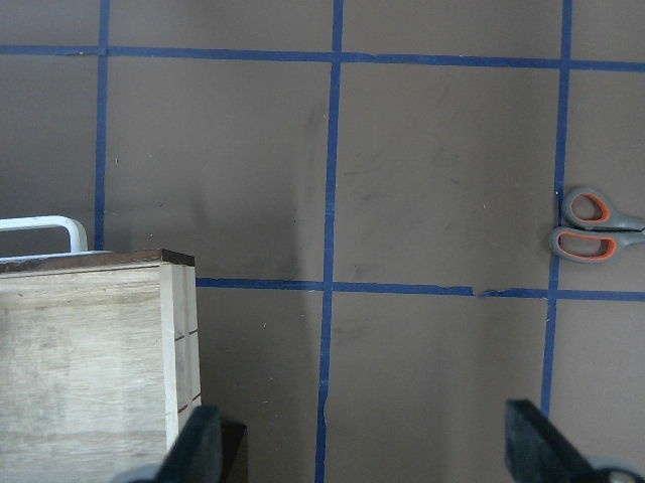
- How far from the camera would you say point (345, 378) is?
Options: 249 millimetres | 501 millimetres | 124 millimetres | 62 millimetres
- 501 millimetres
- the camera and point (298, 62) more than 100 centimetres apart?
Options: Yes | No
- No
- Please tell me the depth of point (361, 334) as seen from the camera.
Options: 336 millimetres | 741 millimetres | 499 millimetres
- 499 millimetres
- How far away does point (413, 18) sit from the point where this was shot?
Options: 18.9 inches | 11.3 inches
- 18.9 inches
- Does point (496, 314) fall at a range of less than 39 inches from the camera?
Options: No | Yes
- Yes
